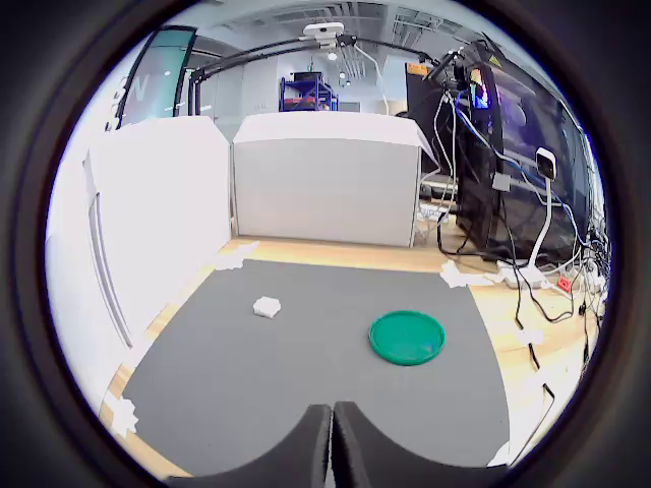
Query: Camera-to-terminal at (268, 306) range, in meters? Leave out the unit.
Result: 0.332
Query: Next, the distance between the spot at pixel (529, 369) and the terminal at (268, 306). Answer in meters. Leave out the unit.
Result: 0.339
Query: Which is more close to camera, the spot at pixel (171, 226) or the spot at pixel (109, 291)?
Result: spot at pixel (109, 291)
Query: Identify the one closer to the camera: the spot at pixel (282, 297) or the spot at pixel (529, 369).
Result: spot at pixel (529, 369)
